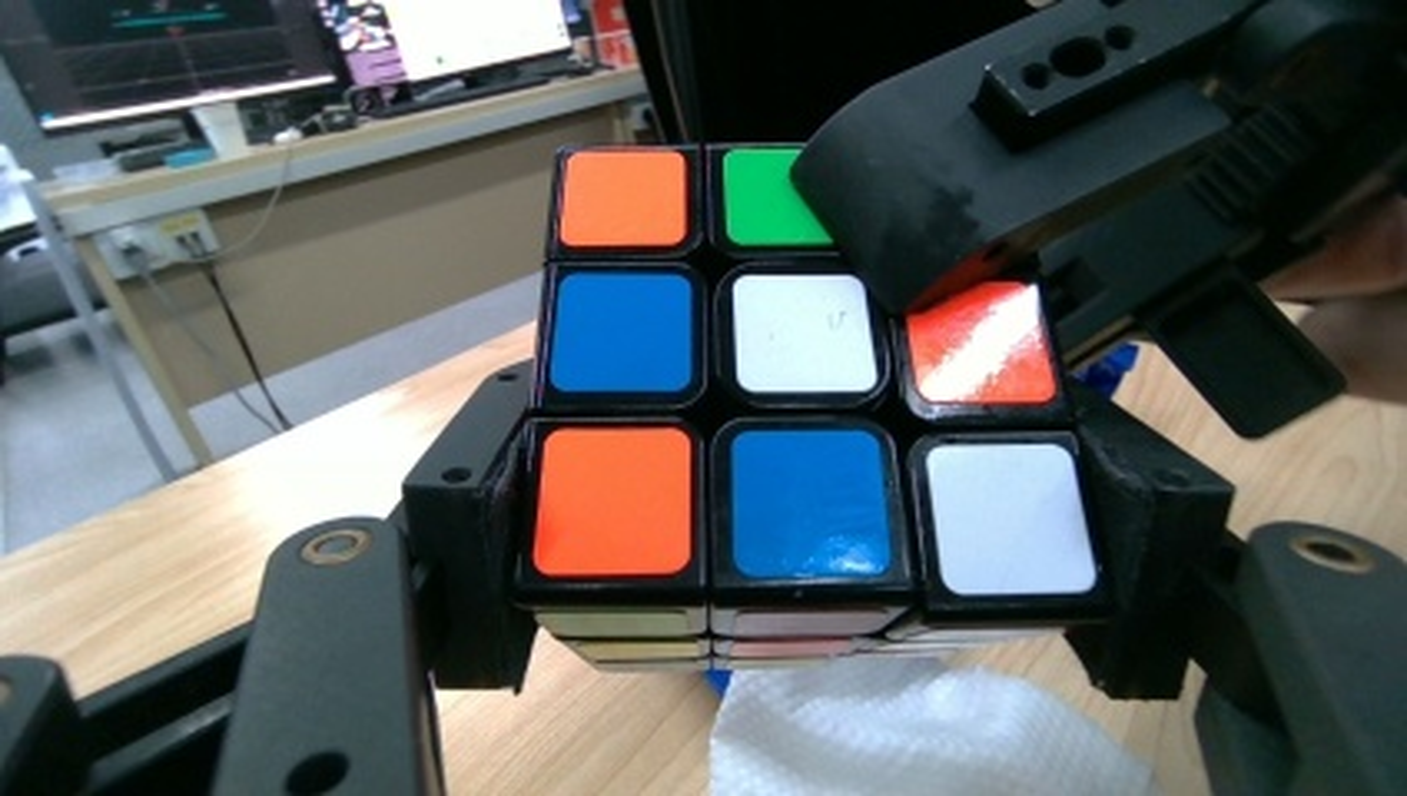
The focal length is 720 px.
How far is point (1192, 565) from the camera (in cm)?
7.2
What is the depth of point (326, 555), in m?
0.070
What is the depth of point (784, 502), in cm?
7.9
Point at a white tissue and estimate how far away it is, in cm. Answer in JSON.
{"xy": [857, 724], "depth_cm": 18.9}
